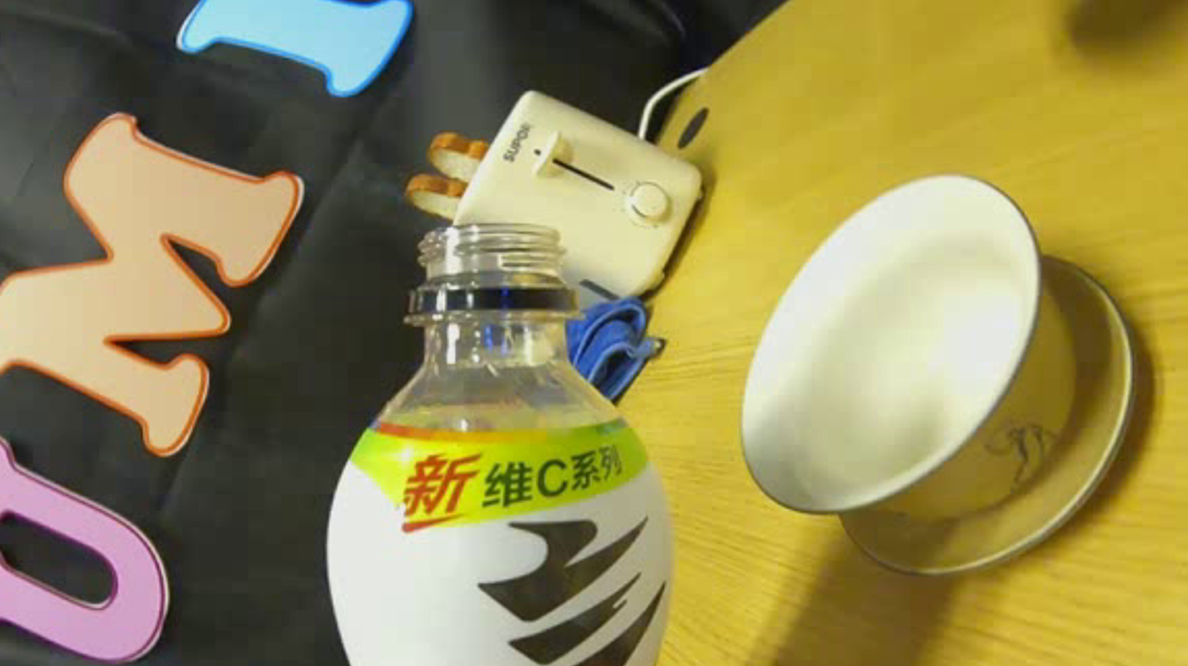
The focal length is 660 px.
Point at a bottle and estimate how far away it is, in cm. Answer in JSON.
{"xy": [499, 518], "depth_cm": 8.1}
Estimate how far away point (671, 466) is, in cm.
32.1
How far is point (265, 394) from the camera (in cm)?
68.3
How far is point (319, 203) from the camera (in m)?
0.707
